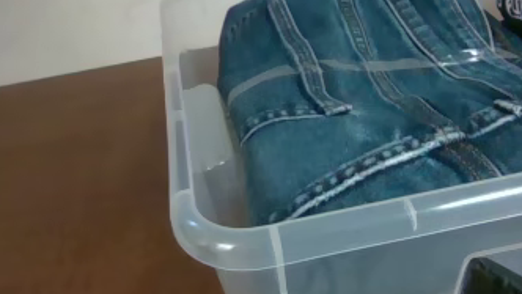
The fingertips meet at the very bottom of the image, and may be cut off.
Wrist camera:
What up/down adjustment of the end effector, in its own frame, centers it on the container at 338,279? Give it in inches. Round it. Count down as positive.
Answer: 3
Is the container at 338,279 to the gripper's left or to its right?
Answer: right
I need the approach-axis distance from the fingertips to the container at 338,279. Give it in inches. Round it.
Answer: 3
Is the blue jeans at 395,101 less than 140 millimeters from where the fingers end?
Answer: no
